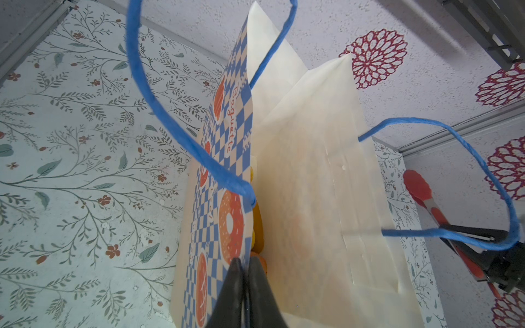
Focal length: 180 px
Tell me the gap between the fingertips and the paper bag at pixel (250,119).
about 76 mm

